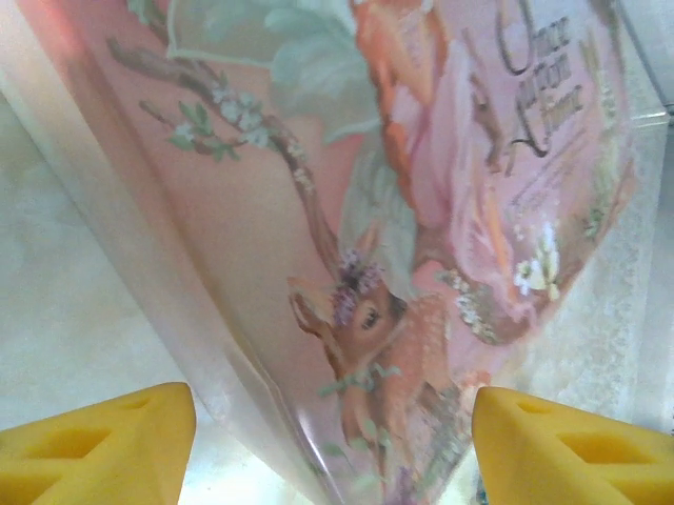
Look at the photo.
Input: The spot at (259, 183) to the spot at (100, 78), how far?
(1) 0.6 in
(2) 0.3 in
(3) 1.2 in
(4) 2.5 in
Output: 3
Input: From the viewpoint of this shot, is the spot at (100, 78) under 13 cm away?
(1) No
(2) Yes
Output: 2
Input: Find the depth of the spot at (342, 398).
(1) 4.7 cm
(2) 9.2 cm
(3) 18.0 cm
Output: 2
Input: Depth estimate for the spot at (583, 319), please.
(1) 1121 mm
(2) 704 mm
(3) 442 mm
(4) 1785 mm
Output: 3
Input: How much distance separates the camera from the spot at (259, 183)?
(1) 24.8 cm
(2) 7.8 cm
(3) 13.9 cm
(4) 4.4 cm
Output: 2
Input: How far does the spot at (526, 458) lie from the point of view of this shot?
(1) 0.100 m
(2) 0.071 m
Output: 2
